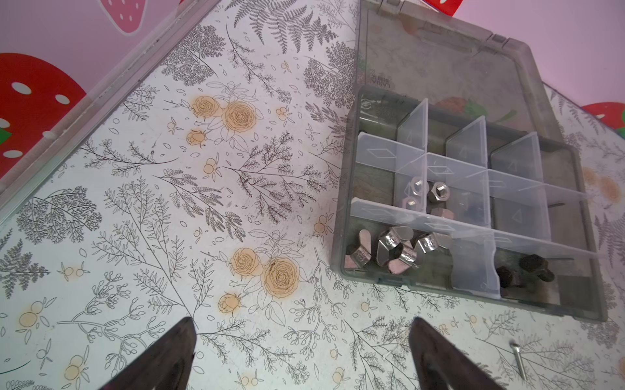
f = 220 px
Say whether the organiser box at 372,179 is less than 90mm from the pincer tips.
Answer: No.
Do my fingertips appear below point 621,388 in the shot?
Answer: No.
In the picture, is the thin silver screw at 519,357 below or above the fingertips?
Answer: Below.
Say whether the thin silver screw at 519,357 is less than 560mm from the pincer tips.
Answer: Yes.
